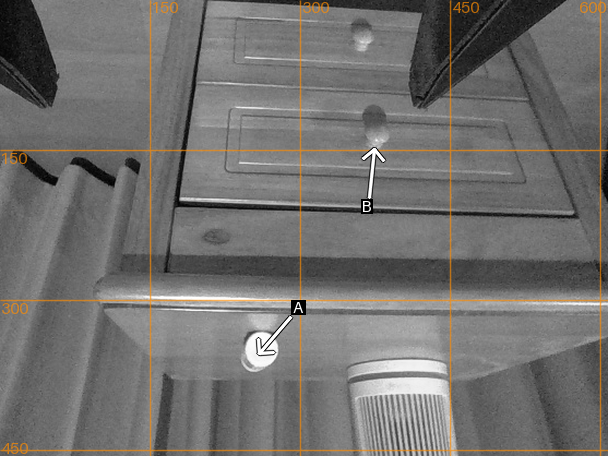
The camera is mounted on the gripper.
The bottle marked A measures 29 mm across.
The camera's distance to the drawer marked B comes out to 430 mm.
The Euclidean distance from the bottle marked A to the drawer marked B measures 220 mm.
